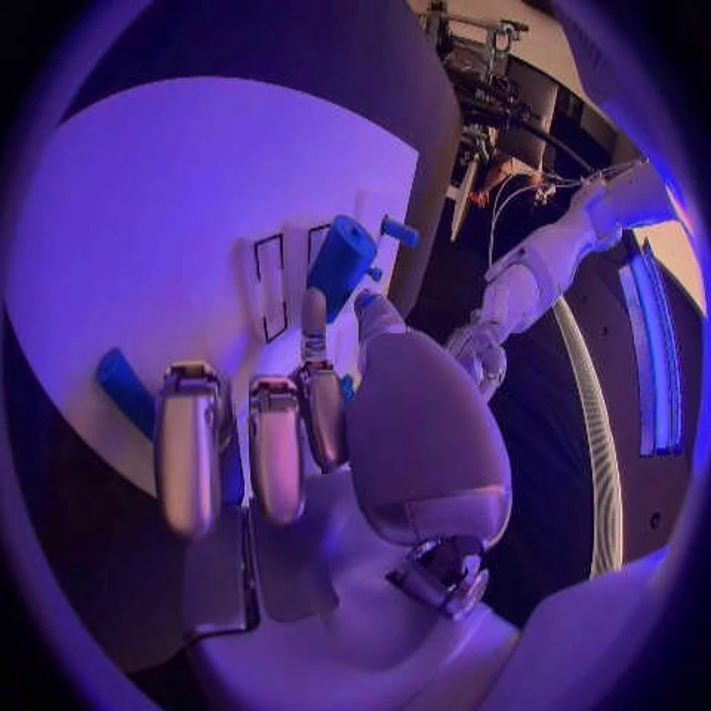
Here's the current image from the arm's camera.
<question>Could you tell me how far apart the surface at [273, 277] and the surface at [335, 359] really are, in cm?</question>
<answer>About 15.8 cm.</answer>
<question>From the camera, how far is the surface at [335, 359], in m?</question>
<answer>About 0.266 m.</answer>
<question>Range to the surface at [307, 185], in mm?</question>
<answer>About 110 mm.</answer>
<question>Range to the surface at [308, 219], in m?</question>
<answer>About 0.124 m.</answer>
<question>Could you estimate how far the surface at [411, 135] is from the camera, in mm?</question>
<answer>About 192 mm.</answer>
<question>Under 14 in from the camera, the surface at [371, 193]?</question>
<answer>Yes.</answer>
